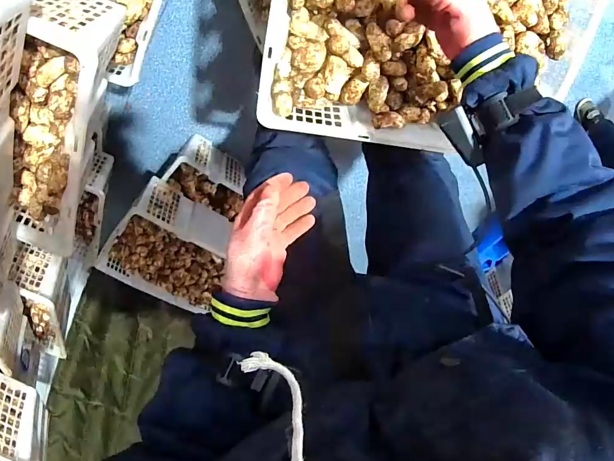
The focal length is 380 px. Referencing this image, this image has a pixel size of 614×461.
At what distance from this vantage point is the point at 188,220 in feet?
3.22

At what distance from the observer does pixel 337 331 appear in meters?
0.41

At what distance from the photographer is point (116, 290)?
1.42 m

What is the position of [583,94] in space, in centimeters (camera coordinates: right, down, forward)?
(94.9, -43.0, 99.1)

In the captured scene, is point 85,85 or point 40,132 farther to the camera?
point 40,132

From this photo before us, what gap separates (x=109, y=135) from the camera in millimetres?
1081

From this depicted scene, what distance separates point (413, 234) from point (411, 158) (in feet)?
0.63

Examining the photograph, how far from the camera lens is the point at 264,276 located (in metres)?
0.40

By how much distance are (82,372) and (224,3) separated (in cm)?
127.0

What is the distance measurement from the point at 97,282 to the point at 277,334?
1219 mm

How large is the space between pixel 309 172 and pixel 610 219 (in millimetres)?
486

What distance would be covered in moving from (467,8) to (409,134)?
0.25 metres

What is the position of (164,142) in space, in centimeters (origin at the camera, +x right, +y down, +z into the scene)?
(-44.0, -26.0, 109.2)

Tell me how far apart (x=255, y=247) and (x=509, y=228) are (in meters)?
0.26

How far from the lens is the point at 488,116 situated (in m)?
0.35

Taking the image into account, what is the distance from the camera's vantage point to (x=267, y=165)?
26.18 inches

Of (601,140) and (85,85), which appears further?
(601,140)

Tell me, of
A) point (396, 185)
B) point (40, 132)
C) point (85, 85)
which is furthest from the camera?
point (396, 185)

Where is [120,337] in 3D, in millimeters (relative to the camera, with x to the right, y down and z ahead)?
(-726, 439, 1339)

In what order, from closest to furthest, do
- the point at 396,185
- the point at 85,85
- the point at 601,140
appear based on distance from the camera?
the point at 85,85
the point at 396,185
the point at 601,140

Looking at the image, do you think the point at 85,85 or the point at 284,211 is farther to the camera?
the point at 284,211

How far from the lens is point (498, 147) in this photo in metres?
0.35

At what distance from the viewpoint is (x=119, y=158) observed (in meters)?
1.14
